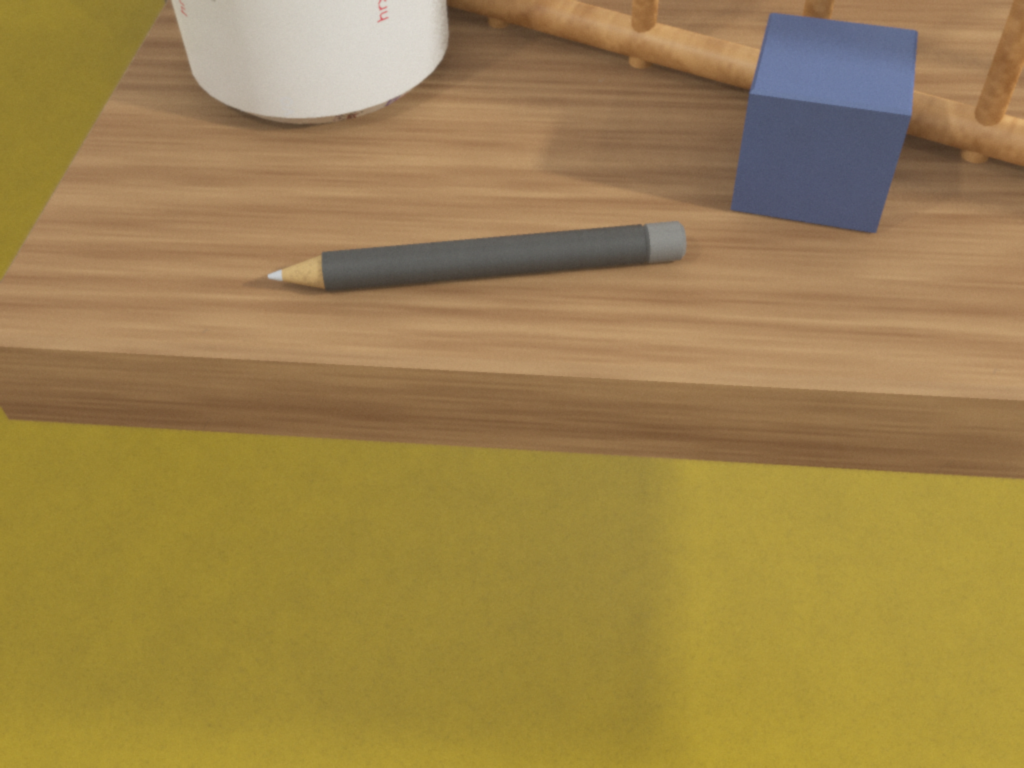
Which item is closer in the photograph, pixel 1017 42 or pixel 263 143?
pixel 1017 42

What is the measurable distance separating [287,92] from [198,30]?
0.026m

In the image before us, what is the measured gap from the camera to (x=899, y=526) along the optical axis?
117.1 centimetres

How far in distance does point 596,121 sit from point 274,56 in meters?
0.083

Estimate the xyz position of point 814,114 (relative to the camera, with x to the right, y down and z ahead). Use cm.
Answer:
(6.4, -5.7, 22.7)

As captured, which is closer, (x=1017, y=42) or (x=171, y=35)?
(x=1017, y=42)

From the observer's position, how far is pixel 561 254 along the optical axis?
0.767ft

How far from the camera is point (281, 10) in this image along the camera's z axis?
249 mm

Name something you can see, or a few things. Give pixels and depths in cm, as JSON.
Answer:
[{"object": "block", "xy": [825, 121], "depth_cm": 22.7}]

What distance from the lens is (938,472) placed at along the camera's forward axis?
0.768 ft

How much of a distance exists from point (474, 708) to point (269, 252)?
0.872m

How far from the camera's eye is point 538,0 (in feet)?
0.972

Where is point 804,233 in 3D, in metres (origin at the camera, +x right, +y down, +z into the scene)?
(0.068, -0.035, 0.246)

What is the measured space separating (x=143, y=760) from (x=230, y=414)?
902mm

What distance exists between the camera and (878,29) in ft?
0.791

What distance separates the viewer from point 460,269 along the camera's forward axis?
9.19 inches

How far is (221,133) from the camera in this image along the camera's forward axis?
27.8cm

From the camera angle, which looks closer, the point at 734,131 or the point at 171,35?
the point at 734,131
